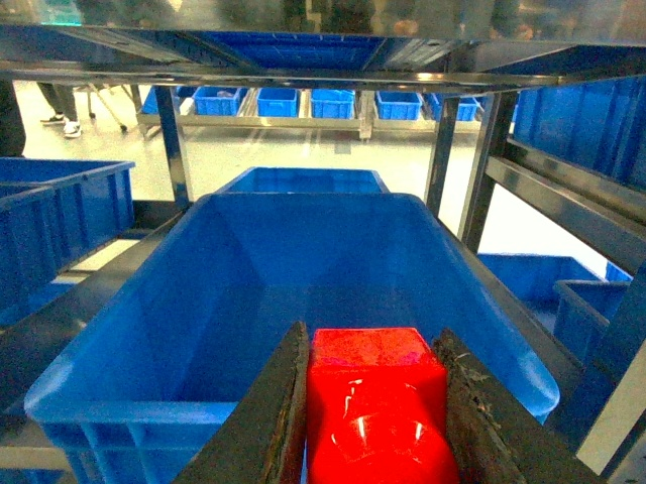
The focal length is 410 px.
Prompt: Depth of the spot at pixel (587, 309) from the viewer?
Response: 68.3 centimeters

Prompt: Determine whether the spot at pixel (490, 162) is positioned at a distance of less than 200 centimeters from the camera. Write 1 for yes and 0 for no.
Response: 1

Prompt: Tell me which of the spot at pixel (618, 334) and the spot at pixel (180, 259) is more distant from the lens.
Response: the spot at pixel (180, 259)

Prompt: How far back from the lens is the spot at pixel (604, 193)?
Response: 61.6 centimeters

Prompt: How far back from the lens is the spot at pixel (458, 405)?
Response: 7.7 centimeters

